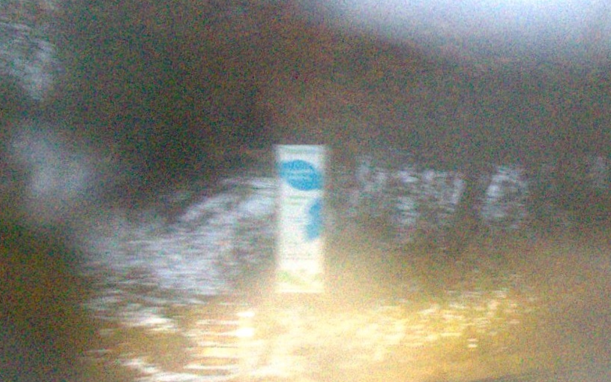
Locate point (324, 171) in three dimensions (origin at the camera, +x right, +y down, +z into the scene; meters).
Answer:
(0.27, -0.26, 17.36)

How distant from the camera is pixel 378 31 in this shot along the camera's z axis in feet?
60.9

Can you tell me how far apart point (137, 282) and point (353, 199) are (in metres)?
3.58

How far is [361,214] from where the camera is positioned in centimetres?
1908

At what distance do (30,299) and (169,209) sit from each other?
5748mm

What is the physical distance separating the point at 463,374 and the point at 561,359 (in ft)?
12.4

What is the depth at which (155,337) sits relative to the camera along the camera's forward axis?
16.0m

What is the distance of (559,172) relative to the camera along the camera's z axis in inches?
990

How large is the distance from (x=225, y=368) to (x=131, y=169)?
1282 cm

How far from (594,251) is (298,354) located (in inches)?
536

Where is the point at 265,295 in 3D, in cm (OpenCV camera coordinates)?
(-57, 144, 1764)

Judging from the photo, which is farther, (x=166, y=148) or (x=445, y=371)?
(x=166, y=148)

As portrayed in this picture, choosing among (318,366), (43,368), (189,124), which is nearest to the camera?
(318,366)

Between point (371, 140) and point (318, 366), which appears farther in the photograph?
point (371, 140)

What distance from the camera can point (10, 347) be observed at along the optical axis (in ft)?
57.6

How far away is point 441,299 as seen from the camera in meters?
19.1

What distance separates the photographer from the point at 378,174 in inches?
763

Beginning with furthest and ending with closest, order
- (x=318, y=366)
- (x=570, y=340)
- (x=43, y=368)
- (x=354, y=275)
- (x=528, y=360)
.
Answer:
1. (x=570, y=340)
2. (x=528, y=360)
3. (x=354, y=275)
4. (x=43, y=368)
5. (x=318, y=366)

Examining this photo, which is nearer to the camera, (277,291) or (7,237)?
(277,291)

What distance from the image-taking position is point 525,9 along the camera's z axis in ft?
73.5

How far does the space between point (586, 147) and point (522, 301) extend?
16.3 ft

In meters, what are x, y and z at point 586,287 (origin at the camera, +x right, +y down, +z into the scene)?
(5.97, 1.94, 25.23)

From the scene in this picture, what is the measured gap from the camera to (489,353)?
741 inches
